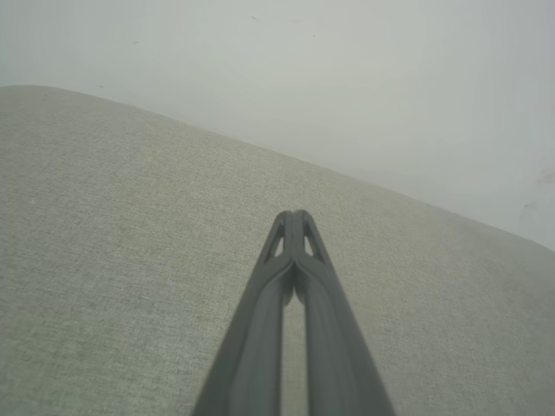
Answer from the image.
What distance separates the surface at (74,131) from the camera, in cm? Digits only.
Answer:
32.5
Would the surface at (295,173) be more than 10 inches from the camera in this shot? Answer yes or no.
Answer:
Yes
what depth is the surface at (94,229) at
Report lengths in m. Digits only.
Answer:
0.224
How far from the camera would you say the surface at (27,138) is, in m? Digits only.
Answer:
0.291
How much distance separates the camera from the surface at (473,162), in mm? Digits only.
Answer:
657
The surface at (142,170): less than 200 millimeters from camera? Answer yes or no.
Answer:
No
